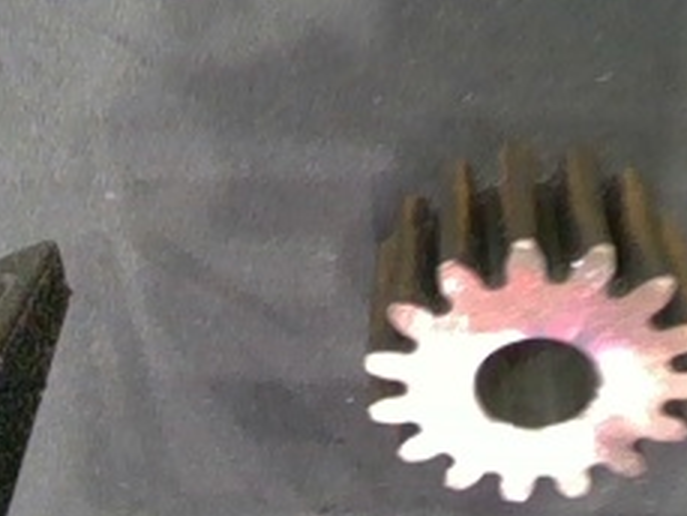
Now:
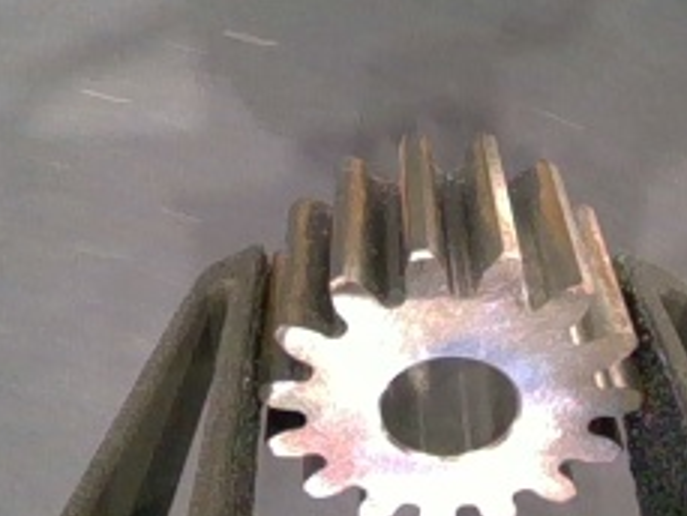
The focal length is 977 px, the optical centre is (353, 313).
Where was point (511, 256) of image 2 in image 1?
moved
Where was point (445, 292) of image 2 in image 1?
moved
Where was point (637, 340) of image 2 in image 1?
on the gripper
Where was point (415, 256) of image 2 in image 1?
moved
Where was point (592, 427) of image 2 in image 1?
on the gripper
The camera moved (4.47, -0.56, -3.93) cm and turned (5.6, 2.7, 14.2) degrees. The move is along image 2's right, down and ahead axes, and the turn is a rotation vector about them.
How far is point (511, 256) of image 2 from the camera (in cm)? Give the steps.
Same point in image 1: it moved, so can't triangulate
Depth ~ 9.7 cm
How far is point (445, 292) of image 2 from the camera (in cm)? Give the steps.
Same point in image 1: it moved, so can't triangulate
Depth ~ 9.8 cm
